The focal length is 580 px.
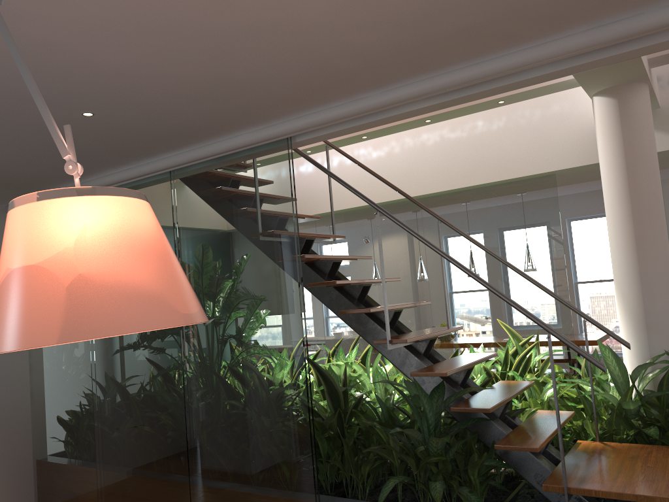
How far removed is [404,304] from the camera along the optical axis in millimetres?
3389

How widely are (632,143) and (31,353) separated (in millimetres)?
4490

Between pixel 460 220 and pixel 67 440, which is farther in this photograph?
pixel 460 220

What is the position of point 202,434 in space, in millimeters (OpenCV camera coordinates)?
(-770, 1067, 3373)

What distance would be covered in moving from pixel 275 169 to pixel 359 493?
1771mm

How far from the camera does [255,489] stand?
3.14m

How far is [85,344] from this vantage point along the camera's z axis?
13.4ft

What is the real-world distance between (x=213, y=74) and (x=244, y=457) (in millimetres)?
2037

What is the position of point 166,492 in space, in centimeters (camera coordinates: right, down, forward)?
(-103, 147, 353)

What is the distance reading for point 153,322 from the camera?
0.87m

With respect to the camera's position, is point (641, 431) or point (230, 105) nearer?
point (230, 105)

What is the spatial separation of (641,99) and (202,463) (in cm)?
342

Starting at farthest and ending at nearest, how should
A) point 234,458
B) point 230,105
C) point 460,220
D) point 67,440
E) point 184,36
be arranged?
point 460,220, point 67,440, point 234,458, point 230,105, point 184,36

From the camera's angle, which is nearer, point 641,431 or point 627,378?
point 641,431

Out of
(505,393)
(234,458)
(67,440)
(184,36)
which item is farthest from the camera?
(67,440)

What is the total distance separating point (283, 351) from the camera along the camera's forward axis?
10.0ft

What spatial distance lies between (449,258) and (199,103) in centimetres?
137

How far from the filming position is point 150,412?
3.63 meters

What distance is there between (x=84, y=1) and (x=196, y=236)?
73.0 inches

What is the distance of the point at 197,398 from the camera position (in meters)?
3.40

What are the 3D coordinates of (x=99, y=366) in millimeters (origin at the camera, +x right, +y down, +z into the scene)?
(-1592, 782, 3927)

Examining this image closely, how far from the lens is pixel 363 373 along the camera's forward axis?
14.5 ft

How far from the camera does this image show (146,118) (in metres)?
2.76
